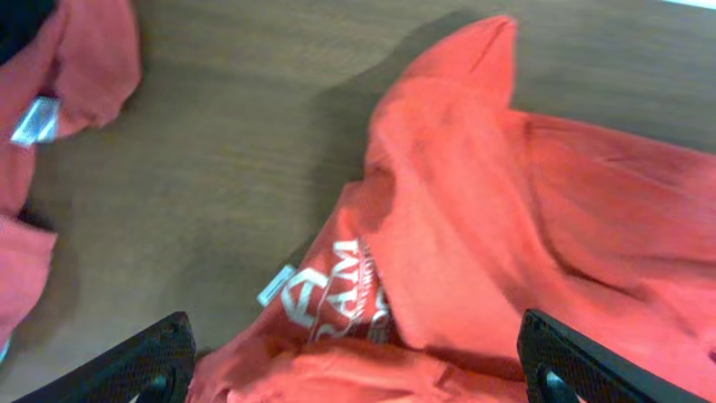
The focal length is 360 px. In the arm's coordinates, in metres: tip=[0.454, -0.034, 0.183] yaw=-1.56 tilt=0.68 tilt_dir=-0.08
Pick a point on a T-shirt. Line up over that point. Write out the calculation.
T-shirt: at (481, 225)
Spot straight below the gripper: (338, 300)
Offset right in the picture ≈ 0.106 m
Offset up in the picture ≈ 0.055 m
Picture right, in the arm's axes = (cos(yaw), sin(yaw)) = (cos(-1.56), sin(-1.56)) = (0.011, -1.000)
Picture up, in the arm's axes = (-sin(yaw), cos(yaw)) = (1.000, 0.011)
Move = offset right × picture right + offset up × picture up = 0.106 × (0.011, -1.000) + 0.055 × (1.000, 0.011) = (0.056, -0.105) m
Target = tip + move = (0.454, -0.034) + (0.056, -0.105) = (0.510, -0.139) m
Distance to move = √(0.056² + (-0.105)²) = 0.119 m
Lined up before the move (within 0.02 m)? 0.119 ≥ 0.02, so no
